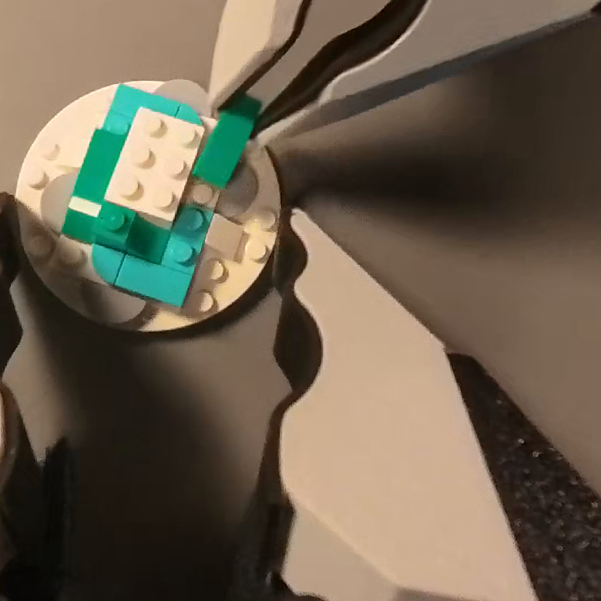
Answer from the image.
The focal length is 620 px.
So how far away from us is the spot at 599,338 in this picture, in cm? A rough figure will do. The spot at 599,338 sits about 17 cm away.
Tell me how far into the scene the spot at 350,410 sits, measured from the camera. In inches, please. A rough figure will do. 3 in from the camera.
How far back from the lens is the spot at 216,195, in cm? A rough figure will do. Around 14 cm.
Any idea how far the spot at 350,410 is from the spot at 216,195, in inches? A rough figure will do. Around 3 in.
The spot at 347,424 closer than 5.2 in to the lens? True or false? true
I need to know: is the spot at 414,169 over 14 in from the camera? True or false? false
